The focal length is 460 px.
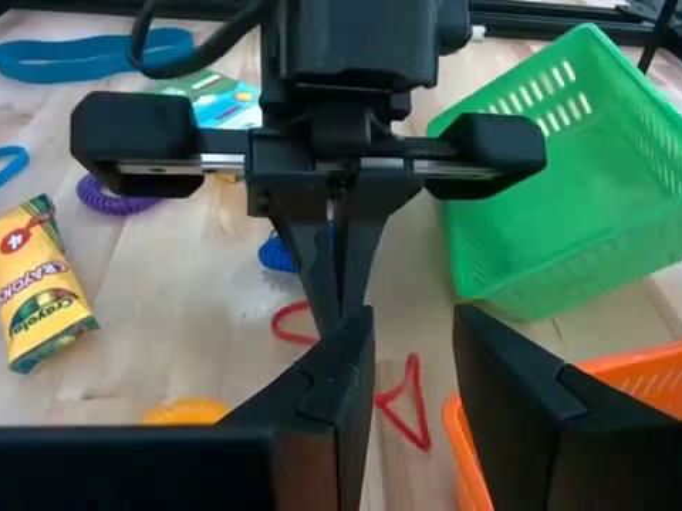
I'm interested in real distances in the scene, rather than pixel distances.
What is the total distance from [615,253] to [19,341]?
0.250 meters

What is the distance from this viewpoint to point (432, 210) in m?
0.294

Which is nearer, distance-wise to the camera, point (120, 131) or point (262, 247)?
point (120, 131)

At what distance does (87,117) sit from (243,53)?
31.7 centimetres

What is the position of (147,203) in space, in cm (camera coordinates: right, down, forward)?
(-11.3, -3.1, 28.3)

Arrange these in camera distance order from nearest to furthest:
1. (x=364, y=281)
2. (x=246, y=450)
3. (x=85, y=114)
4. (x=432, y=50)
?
(x=246, y=450) < (x=432, y=50) < (x=85, y=114) < (x=364, y=281)

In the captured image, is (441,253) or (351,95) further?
(441,253)

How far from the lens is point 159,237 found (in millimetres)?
268

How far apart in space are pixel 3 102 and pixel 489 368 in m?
0.411

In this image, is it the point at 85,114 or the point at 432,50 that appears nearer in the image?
the point at 432,50

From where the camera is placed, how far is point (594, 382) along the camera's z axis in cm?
6.6

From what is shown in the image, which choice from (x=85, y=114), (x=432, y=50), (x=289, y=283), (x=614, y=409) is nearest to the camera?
(x=614, y=409)

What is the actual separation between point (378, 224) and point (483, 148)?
54 millimetres

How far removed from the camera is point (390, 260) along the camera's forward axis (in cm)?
26.2

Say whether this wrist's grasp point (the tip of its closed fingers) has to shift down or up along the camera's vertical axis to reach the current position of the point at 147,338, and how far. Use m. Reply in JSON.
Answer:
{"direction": "down", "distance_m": 0.020}

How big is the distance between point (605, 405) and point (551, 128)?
26.7cm

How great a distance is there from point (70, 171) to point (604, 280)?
1.035ft

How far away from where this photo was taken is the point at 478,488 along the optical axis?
12.7cm

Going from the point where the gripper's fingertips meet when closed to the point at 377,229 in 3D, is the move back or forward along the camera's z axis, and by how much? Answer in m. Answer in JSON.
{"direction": "forward", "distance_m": 0.085}

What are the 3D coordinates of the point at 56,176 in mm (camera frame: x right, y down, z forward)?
(-176, -49, 302)

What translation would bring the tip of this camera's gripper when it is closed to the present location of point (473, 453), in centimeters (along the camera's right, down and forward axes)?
(2.0, 4.1, 2.8)

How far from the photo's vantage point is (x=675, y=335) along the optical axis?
230 millimetres

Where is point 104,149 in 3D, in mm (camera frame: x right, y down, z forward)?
(-79, -36, 162)

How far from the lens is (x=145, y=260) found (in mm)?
256

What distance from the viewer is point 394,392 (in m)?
0.206

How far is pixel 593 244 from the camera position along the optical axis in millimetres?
181

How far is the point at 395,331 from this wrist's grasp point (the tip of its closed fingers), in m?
0.123
